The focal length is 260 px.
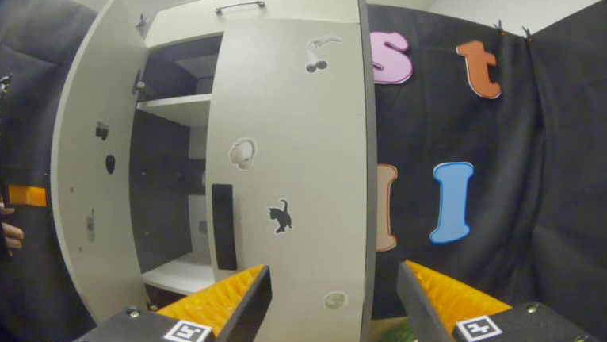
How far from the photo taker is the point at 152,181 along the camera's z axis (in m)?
0.547

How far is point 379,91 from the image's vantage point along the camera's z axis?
2.402ft

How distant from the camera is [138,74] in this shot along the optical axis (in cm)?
43.3

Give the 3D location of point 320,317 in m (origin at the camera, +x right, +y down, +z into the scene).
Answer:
(0.021, 0.286, 0.373)

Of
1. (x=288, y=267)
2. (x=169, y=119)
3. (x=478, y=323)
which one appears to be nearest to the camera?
(x=478, y=323)

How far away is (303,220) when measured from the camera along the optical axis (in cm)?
37.9

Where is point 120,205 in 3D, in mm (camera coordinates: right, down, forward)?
(-379, 81, 419)

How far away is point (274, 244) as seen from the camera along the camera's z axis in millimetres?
379

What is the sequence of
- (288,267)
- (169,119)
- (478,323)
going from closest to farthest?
1. (478,323)
2. (288,267)
3. (169,119)

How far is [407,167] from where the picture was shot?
72.9 centimetres

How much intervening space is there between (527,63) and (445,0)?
150.8 cm

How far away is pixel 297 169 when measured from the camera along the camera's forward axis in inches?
15.01

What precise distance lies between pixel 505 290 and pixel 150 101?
1.411 metres

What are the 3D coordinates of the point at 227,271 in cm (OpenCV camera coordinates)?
(-12.1, 17.5, 35.3)

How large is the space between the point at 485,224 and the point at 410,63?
0.696 m

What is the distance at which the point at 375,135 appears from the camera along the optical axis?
382 mm

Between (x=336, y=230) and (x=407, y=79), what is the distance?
2.068 feet

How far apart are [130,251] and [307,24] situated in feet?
2.068

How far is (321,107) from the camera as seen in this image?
1.257 ft

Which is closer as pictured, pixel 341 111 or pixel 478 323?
pixel 478 323

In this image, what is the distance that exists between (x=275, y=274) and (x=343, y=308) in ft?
0.437

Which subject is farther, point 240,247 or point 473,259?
point 473,259

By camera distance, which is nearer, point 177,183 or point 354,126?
point 354,126
